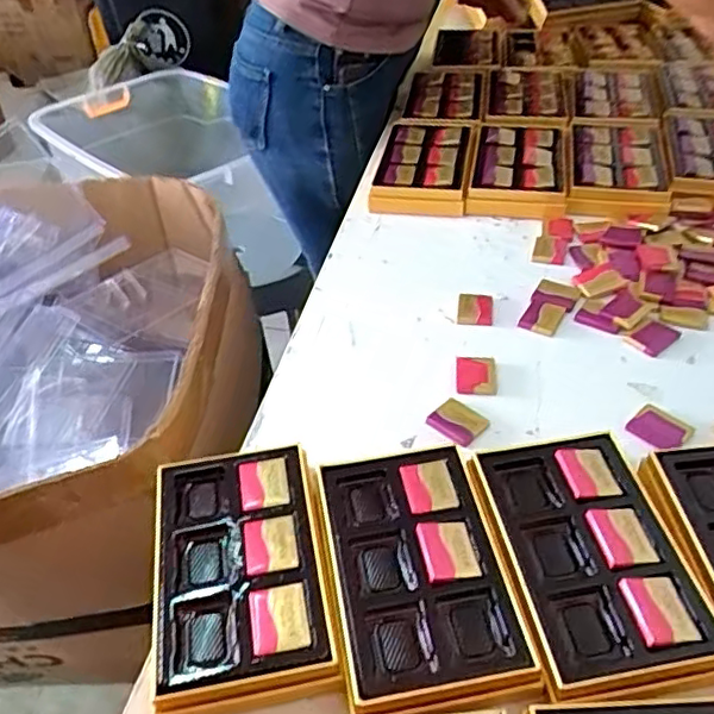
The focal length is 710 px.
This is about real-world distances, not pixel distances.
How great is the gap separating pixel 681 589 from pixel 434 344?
0.290 m

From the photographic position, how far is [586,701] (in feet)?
1.207

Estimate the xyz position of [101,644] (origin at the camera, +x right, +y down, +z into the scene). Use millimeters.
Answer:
(-272, 306, 755)

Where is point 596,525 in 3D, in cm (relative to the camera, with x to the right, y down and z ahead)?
(15.0, 10.5, 44.3)

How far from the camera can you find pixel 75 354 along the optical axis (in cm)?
83.7

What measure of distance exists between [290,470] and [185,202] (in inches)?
21.10

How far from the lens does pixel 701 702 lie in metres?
0.361

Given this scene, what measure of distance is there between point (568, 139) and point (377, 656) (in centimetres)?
67.1

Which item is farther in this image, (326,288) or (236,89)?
(236,89)

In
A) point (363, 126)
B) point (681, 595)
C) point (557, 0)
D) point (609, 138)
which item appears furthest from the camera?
point (557, 0)

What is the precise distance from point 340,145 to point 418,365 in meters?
0.459

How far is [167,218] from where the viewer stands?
0.945 metres

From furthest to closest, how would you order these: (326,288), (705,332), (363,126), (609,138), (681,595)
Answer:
(363,126) → (609,138) → (326,288) → (705,332) → (681,595)

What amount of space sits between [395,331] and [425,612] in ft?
0.949

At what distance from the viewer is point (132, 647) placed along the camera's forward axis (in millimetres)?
782

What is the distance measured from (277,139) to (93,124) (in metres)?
1.663

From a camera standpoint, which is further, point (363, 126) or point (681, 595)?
point (363, 126)

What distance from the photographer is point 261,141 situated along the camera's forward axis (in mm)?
966

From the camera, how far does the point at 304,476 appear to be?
0.497m

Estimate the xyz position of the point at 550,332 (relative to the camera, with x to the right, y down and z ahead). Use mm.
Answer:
(173, -22, 634)

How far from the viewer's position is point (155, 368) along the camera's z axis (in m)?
0.789

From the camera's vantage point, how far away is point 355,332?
64.5 cm

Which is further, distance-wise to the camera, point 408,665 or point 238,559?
point 238,559
